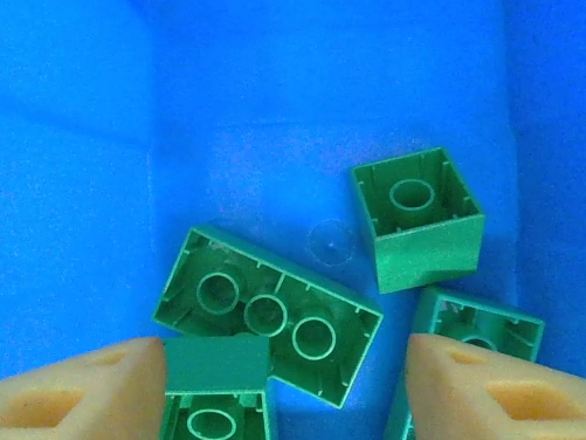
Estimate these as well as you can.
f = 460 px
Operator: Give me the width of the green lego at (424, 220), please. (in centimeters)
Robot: 3.3 centimetres.
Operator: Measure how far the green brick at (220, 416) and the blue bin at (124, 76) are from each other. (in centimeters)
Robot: 10.3 centimetres.
